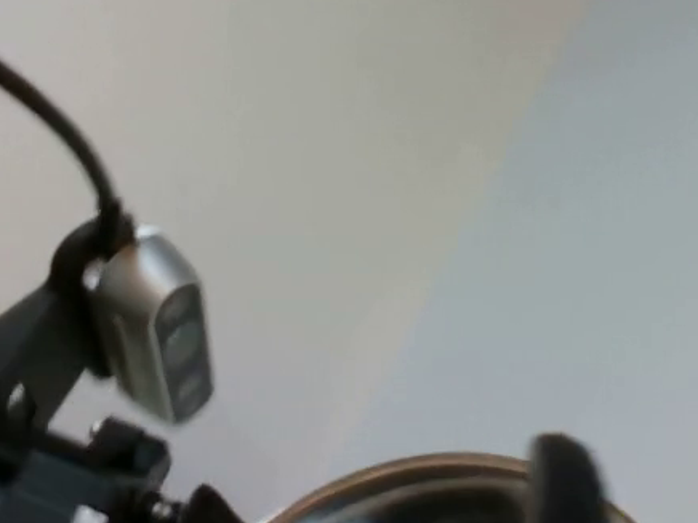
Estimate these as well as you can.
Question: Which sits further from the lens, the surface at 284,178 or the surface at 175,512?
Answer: The surface at 284,178

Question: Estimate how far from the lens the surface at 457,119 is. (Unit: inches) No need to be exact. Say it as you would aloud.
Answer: Forty-seven inches

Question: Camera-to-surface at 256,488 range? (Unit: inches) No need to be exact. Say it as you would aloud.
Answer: Forty-six inches

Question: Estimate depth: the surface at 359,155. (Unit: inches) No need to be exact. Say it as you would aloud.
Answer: Forty-five inches

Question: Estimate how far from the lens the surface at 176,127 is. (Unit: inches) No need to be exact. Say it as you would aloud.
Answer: Forty-two inches

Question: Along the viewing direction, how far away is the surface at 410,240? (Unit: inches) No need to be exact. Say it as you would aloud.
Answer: Forty-seven inches

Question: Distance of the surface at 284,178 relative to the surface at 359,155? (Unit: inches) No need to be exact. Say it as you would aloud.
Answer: Four inches

